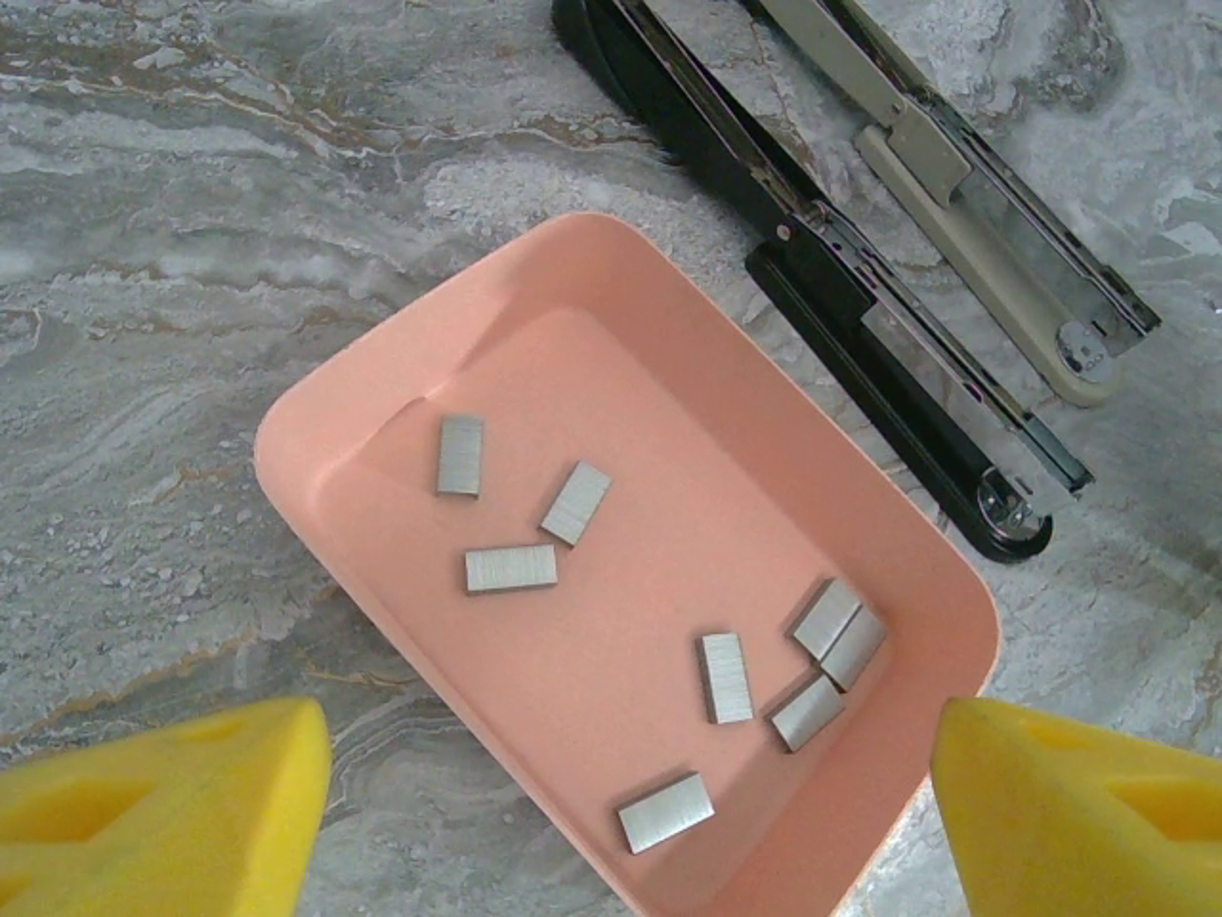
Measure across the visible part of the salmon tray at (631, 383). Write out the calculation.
Actual span ≈ 18.3 cm
Edges: (412, 305), (887, 833)
Apparent span = sqrt((887 - 412)^2 + (833 - 305)^2) = 710 px
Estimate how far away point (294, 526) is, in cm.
19.4
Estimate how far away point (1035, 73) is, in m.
0.384
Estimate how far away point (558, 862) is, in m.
0.201
